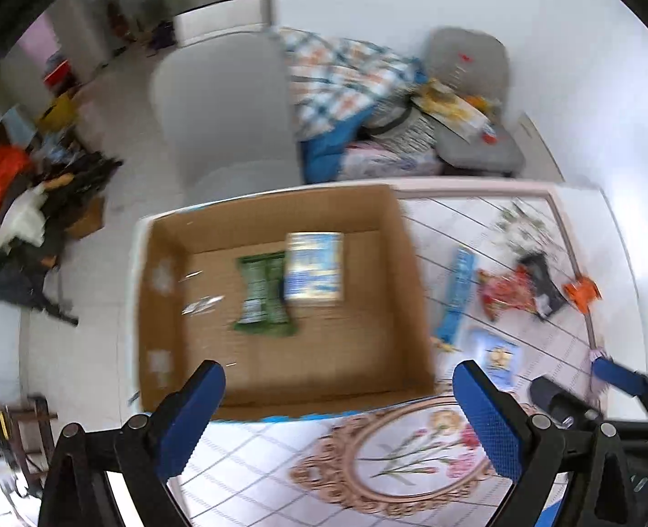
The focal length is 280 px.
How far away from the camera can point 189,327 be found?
0.373 metres

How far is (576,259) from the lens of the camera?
0.409 metres

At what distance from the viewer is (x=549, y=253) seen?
1.359ft

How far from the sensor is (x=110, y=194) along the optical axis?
1368mm

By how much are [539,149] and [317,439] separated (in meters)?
1.167

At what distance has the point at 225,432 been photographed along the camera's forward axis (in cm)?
32.7

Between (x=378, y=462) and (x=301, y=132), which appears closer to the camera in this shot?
(x=378, y=462)

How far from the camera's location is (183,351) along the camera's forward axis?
35.8 cm

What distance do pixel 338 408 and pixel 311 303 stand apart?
0.476 ft

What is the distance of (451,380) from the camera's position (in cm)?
34.7

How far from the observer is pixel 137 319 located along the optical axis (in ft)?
0.917

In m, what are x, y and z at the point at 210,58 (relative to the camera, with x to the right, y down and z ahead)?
(-0.285, -0.511, 0.512)

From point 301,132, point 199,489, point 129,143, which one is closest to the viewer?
point 199,489

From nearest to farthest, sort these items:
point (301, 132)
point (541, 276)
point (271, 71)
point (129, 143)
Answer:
point (541, 276), point (271, 71), point (301, 132), point (129, 143)

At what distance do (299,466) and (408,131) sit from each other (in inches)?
39.71

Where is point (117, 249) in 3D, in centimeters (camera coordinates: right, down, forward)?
(-113.3, -9.4, 122.7)

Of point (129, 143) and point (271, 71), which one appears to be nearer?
point (271, 71)

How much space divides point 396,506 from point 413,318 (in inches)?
11.37

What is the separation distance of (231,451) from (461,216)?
1.723 ft

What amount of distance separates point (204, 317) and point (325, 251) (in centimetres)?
20.2

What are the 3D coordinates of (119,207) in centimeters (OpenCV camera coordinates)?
(-122.9, -35.4, 132.5)

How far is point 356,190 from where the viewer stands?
0.332 m

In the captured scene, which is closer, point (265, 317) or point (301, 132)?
point (265, 317)
